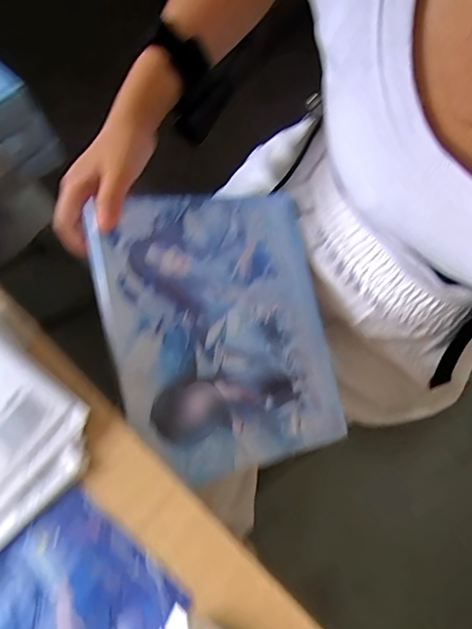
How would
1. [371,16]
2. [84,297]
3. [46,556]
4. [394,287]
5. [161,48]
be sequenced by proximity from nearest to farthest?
[371,16]
[46,556]
[161,48]
[394,287]
[84,297]

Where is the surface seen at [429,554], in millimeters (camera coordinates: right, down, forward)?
(389, 481, 862)

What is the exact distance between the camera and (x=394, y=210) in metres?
0.263

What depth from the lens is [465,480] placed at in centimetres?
92.9

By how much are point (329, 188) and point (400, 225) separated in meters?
0.171

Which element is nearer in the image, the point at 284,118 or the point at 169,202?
the point at 169,202

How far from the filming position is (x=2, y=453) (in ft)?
0.870

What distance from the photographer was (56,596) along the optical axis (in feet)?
0.820

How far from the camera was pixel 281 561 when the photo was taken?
2.718 feet

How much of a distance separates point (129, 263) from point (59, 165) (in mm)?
325

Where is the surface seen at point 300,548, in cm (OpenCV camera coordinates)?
(12.6, 45.7, 84.5)

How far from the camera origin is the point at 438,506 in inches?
35.37

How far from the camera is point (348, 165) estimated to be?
0.858 ft

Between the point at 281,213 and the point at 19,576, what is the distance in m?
0.346

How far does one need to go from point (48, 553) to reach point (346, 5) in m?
0.337

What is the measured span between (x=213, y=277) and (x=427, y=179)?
19.3cm

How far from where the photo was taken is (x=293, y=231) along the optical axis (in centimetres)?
42.2

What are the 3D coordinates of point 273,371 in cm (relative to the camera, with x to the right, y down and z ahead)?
(3.4, 5.1, 38.4)

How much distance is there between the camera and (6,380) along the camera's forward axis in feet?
0.908

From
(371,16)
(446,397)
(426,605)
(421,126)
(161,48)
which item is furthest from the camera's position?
(426,605)

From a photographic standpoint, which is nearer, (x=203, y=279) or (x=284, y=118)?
(x=203, y=279)

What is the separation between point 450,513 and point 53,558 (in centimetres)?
89.5

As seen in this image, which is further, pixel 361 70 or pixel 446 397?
pixel 446 397
